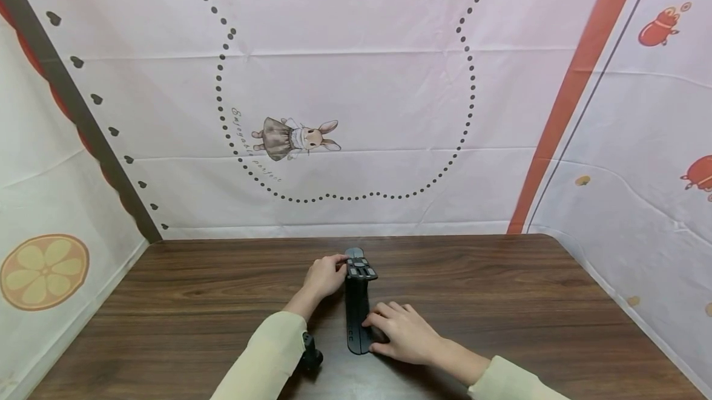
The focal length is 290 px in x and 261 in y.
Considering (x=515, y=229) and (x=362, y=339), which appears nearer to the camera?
(x=362, y=339)

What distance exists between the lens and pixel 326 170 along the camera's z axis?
62.8cm

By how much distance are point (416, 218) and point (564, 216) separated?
1.113 ft

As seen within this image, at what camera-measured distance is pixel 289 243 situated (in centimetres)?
67.5

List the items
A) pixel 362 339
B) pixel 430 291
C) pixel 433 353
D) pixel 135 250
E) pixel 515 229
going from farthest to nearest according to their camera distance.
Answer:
pixel 515 229
pixel 135 250
pixel 430 291
pixel 362 339
pixel 433 353

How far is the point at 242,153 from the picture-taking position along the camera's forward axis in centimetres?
57.9

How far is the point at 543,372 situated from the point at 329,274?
0.374m

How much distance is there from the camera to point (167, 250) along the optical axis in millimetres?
662

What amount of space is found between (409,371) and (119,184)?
26.77 inches

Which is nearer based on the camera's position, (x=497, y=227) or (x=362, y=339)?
(x=362, y=339)

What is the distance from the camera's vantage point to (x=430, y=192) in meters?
0.664

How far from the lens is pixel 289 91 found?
1.736ft

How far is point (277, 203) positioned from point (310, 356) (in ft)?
1.185

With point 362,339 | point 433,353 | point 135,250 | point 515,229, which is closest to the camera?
point 433,353

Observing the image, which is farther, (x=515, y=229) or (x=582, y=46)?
(x=515, y=229)

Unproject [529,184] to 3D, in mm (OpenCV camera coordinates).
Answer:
(396, -39, 656)

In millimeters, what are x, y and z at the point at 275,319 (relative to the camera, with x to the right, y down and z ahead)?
(-115, 189, 404)

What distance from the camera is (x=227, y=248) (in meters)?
0.663

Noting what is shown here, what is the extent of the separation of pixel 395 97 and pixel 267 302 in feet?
1.656

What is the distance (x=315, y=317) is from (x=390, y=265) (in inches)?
7.93

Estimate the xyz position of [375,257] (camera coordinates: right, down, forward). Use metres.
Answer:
(0.044, 0.146, 0.655)

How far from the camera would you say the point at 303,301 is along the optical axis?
0.444m

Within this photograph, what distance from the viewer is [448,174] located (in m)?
0.643
